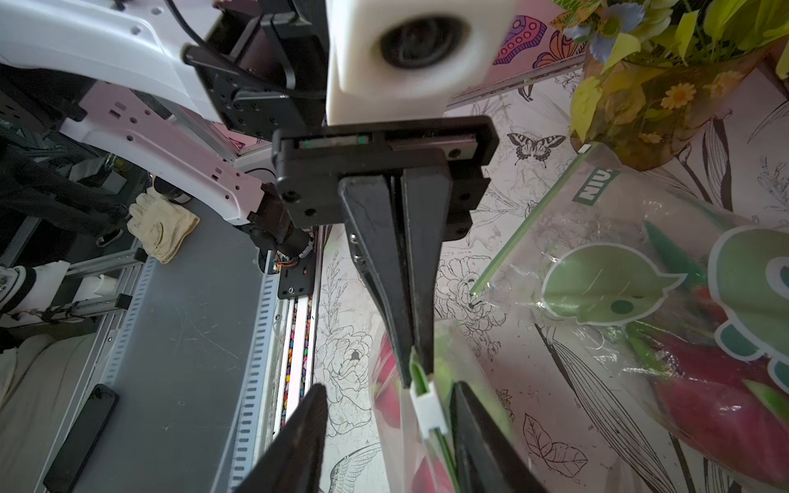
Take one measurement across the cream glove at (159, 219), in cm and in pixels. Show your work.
Actual size ≈ 12.0 cm
Edges: (142, 244), (171, 203)
Size in the image = √((171 - 142)² + (244 - 203)²) = 50 px
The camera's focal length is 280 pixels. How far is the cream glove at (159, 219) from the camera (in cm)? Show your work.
Depth = focal length · actual size / size in the image = 280 · 12.0 / 50 = 67.2 cm
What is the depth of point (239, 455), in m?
0.42
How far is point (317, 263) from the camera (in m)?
0.53
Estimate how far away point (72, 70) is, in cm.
21.4
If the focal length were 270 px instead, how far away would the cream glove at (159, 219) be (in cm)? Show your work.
Depth = focal length · actual size / size in the image = 270 · 12.0 / 50 = 64.8 cm
